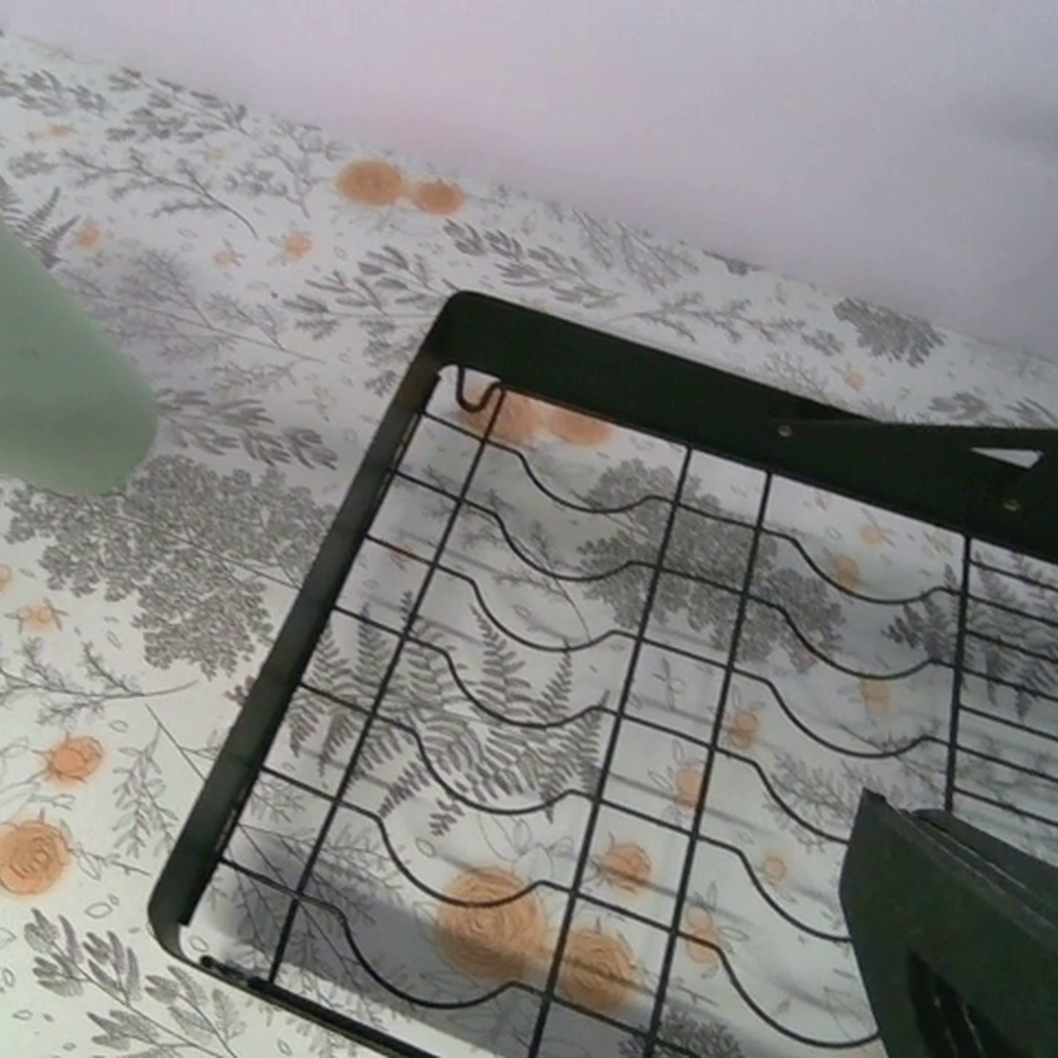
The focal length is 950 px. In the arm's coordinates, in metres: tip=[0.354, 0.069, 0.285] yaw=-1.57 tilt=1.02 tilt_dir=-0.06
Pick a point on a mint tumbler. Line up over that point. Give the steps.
Mint tumbler: at (5, 342)
Going straight down, the gripper lands: below the picture
Offset right in the picture ≈ -0.120 m
Offset up in the picture ≈ 0.178 m
Picture right, in the arm's axes = (cos(yaw), sin(yaw)) = (cos(-1.57), sin(-1.57)) = (0.001, -1.000)
Picture up, in the arm's axes = (-sin(yaw), cos(yaw)) = (1.000, 0.001)
Move = offset right × picture right + offset up × picture up = -0.120 × (0.001, -1.000) + 0.178 × (1.000, 0.001) = (0.178, 0.120) m
New position = tip + move = (0.354, 0.069) + (0.178, 0.120) = (0.532, 0.189) m
Length of the move = √(0.178² + 0.120²) = 0.215 m
Lined up before moving (within 0.02 m)? 0.215 ≥ 0.02, so no
